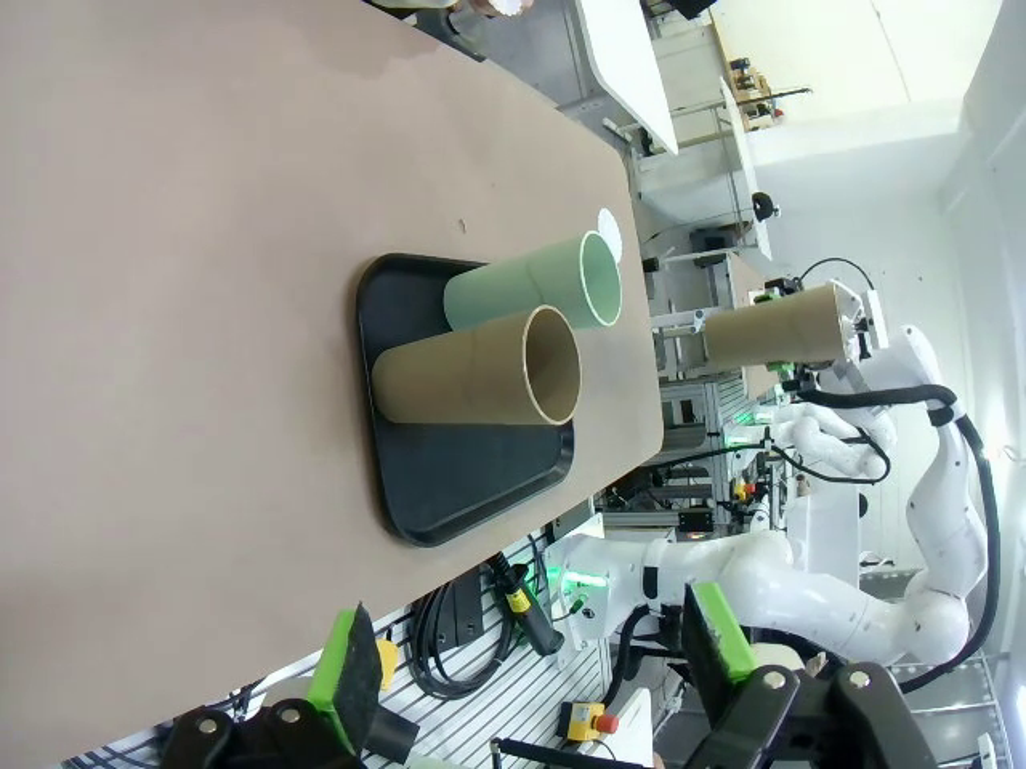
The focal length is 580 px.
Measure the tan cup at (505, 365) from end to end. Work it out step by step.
Physical span ≈ 16.9 cm
Edges: (374, 365), (579, 365)
Apparent span = 579 − 374 = 205 px
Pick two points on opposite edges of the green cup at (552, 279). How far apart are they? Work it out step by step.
Physical span ≈ 16.6 cm
Edges: (449, 281), (619, 279)
Apparent span = √((619 − 449)² + (281 − 279)²) = 170 px
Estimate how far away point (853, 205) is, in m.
4.27
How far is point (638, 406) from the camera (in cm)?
100.3
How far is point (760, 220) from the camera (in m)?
3.11
